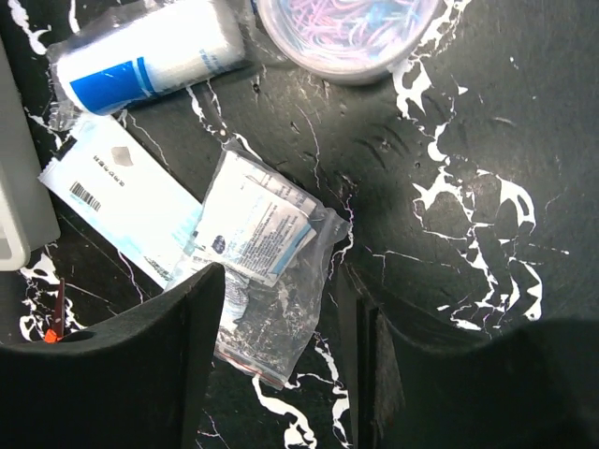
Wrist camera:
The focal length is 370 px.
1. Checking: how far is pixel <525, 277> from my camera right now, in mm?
about 183 mm
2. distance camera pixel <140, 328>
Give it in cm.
about 8.0 cm
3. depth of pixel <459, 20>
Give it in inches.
about 6.0 in
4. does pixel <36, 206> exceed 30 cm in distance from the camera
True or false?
false
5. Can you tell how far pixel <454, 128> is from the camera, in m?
about 0.167 m
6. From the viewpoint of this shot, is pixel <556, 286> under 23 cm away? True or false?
true
